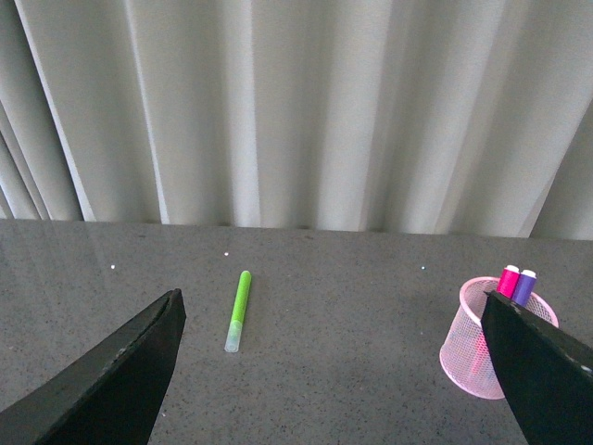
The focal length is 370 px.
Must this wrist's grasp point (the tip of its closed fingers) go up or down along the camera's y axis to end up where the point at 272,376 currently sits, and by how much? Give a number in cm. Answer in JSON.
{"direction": "down", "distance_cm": 13.9}

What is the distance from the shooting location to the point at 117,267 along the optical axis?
546 mm

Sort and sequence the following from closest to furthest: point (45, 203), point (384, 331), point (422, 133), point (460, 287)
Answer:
point (384, 331) < point (460, 287) < point (422, 133) < point (45, 203)

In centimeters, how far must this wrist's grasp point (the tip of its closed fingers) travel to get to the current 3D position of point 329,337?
36.4

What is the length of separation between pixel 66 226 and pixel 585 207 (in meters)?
0.913

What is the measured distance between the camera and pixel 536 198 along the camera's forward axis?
618 millimetres

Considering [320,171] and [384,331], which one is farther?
[320,171]

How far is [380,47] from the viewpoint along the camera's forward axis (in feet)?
1.609

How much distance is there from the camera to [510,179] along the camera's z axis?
62.0 centimetres

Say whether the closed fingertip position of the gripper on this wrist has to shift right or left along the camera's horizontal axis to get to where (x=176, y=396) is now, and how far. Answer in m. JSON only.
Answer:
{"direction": "left", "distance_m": 0.131}

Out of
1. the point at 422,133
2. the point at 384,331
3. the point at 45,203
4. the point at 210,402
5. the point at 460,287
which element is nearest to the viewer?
the point at 210,402

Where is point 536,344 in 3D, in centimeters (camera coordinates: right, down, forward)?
(5.2, 2.5, 7.9)

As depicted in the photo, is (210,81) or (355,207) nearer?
(210,81)

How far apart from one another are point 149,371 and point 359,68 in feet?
1.687

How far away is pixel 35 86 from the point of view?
533 millimetres

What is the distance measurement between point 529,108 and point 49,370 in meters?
0.722

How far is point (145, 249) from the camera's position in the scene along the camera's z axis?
58.7 cm

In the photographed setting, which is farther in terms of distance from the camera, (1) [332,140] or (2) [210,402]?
(1) [332,140]

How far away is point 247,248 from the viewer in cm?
60.2

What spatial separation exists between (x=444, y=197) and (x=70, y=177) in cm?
63.1

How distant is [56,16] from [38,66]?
6.9 cm

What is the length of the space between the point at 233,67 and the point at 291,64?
3.20 inches

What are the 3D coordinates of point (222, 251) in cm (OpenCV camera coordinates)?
(-11.7, 3.9, 59.1)

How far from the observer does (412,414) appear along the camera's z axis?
36.8 centimetres

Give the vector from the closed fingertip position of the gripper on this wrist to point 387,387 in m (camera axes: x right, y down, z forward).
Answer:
(0.089, 0.150, 0.291)

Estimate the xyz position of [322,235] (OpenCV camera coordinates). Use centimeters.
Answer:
(4.7, 1.3, 65.1)

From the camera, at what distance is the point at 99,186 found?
619 mm
